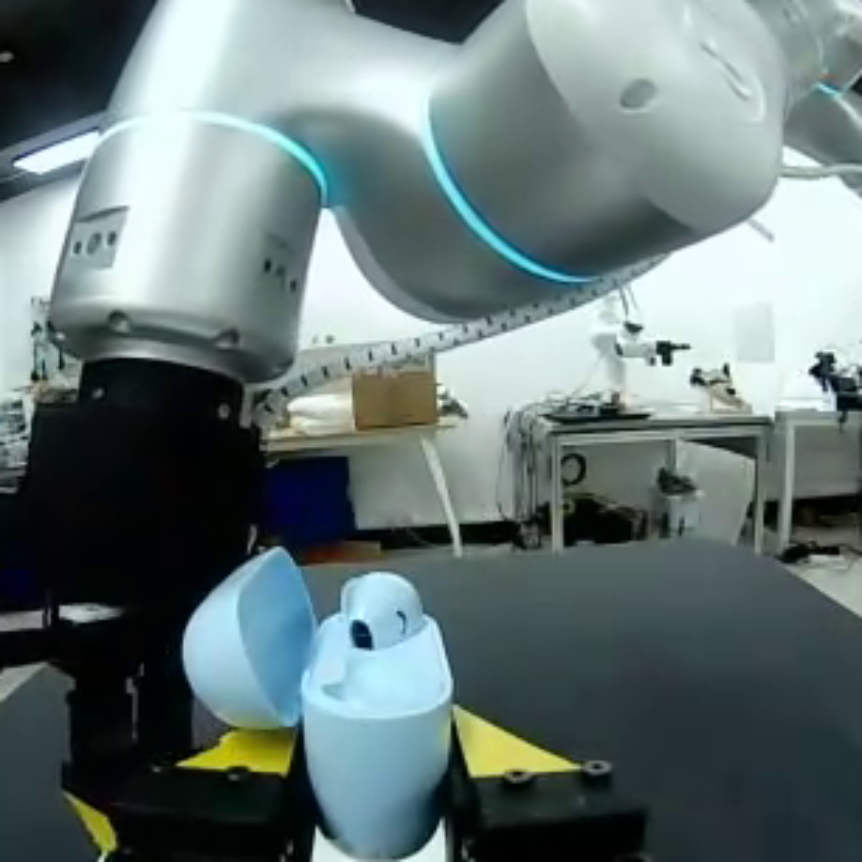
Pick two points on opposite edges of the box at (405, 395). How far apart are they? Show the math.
Physical size ≈ 34.6 cm
Opposite edges: (352, 401), (436, 392)
Size in the image = sqrt((436 - 352)^2 + (401 - 392)^2) = 84 px
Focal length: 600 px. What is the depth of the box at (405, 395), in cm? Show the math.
Distance = focal length * physical size / size in the image = 600 * 34.6 / 84 = 247.1 cm
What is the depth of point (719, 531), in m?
2.573
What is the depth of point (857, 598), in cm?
192.1
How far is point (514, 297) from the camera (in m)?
0.213
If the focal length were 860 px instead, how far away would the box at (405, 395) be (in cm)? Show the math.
Distance = focal length * physical size / size in the image = 860 * 34.6 / 84 = 354.2 cm
